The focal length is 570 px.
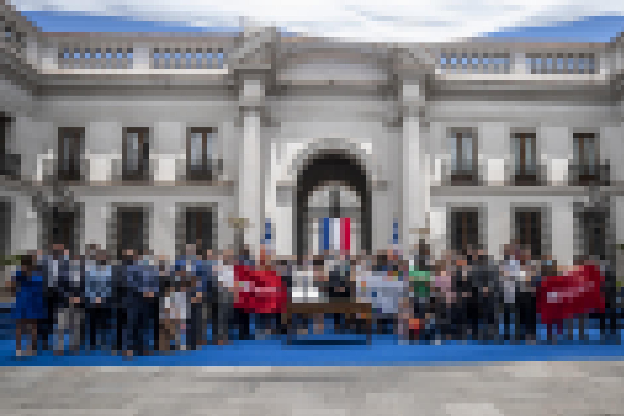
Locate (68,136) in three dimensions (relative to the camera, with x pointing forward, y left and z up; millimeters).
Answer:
(18812, 8099, 2370)

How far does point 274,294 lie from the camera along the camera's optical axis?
10.4 meters

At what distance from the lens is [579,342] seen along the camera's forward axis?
32.3 ft

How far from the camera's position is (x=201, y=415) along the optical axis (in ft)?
19.8

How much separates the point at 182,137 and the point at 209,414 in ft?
45.9

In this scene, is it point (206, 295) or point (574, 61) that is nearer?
point (206, 295)

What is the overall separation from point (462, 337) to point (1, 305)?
9721mm

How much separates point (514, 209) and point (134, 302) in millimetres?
13790

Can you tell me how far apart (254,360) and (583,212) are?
47.0ft

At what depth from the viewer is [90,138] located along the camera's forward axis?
1872cm

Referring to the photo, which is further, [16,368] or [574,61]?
[574,61]

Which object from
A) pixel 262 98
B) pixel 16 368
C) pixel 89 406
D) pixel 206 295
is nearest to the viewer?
pixel 89 406

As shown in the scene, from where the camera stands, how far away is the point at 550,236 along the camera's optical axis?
738 inches

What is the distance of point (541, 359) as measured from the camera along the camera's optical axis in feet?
28.1

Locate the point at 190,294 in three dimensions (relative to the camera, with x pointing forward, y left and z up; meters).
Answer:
(9.40, 2.02, -1.43)

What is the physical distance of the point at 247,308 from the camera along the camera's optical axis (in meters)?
10.3

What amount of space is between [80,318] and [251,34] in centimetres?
1137

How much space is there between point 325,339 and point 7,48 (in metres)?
13.3

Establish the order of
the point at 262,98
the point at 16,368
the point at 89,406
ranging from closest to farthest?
the point at 89,406, the point at 16,368, the point at 262,98

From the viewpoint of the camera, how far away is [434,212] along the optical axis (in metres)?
18.5

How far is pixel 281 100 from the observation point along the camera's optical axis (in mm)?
18547

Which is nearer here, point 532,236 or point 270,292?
point 270,292

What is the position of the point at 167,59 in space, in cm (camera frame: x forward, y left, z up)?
(1867, 475, 489)
